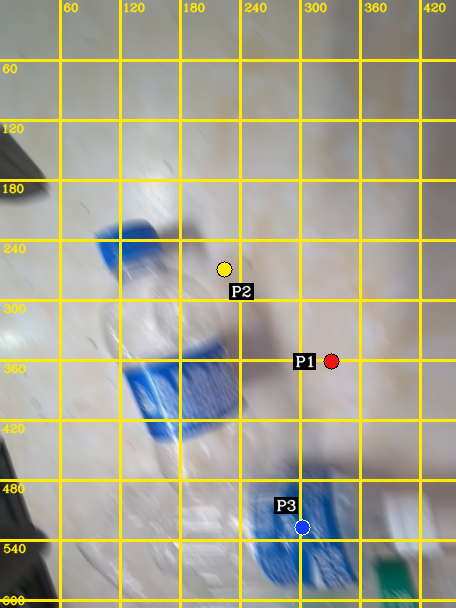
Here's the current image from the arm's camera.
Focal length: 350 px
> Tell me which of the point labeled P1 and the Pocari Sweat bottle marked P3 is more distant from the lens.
The point labeled P1 is the farther one.
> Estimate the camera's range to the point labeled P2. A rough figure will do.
About 21 cm from the camera.
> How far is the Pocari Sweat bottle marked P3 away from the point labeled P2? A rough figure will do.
About 15 cm apart.
